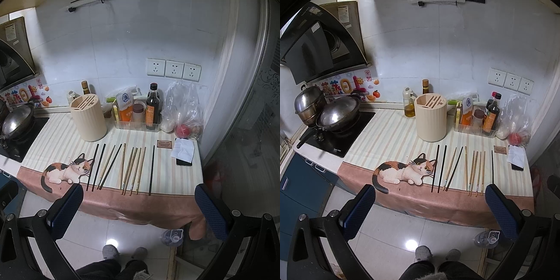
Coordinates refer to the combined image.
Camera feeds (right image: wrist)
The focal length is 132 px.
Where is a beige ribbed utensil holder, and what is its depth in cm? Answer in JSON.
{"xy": [431, 117], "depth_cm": 55.3}
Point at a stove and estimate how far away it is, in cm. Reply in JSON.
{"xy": [338, 131], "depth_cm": 66.8}
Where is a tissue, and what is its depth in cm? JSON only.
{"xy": [516, 158], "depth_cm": 57.5}
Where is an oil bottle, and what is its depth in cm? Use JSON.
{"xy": [409, 105], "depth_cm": 75.5}
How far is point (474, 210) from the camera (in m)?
0.45
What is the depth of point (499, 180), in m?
0.52
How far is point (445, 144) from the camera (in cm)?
66.0
